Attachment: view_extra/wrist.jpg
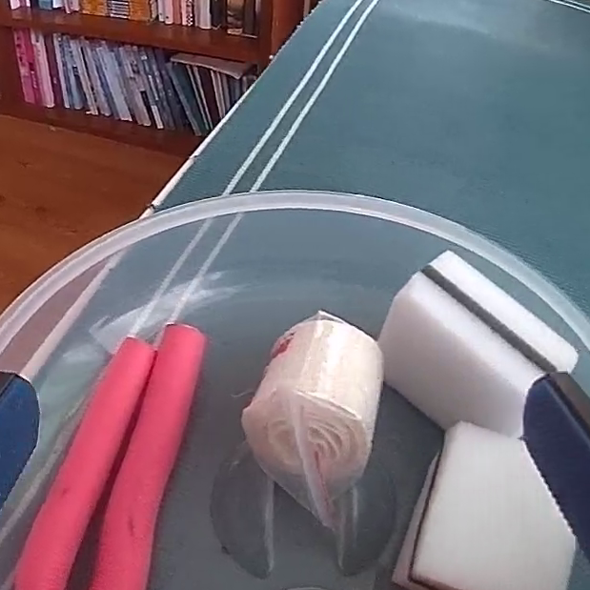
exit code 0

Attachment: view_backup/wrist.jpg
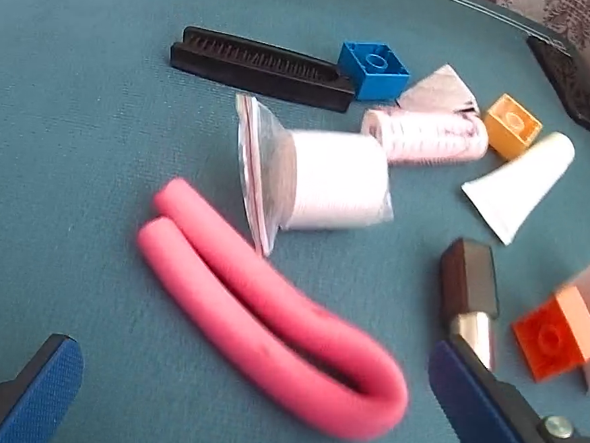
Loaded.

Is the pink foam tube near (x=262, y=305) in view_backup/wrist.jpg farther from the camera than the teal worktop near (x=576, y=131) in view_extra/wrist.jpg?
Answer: no
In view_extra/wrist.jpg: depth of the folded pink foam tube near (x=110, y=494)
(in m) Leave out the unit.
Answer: 0.164
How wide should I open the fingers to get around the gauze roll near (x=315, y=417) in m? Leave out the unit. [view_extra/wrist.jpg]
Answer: 0.035
